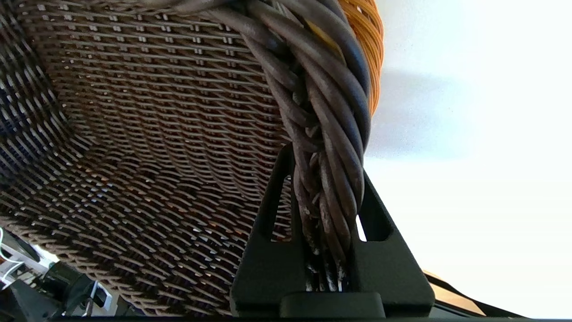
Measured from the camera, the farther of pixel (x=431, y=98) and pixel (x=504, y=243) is pixel (x=504, y=243).
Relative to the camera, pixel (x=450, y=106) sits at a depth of 10.1 inches.
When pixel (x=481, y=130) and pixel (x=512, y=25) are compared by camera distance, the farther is pixel (x=481, y=130).
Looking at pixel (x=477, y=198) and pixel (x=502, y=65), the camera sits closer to pixel (x=502, y=65).
